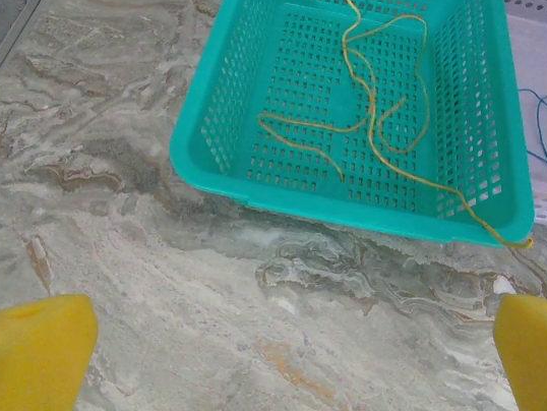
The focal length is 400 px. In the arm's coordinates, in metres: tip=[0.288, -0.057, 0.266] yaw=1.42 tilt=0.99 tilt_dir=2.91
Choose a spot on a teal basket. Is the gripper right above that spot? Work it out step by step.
Teal basket: at (270, 59)
Spot straight below the gripper: (255, 378)
Error right in the picture ≈ 0.002 m
Error up in the picture ≈ 0.324 m
Picture right, in the arm's axes = (cos(yaw), sin(yaw)) = (cos(1.42), sin(1.42)) = (0.150, 0.989)
Picture up, in the arm's axes = (-sin(yaw), cos(yaw)) = (-0.989, 0.150)
Move = error right · picture right + error up · picture up = 0.002 · (0.150, 0.989) + 0.324 · (-0.989, 0.150) = (-0.320, 0.051) m
New position = tip + move = (0.288, -0.057) + (-0.320, 0.051) = (-0.032, -0.006) m
Distance to move = √((-0.320)² + 0.051²) = 0.324 m
Lined up (within 0.02 m)? 0.324 ≥ 0.02, so no
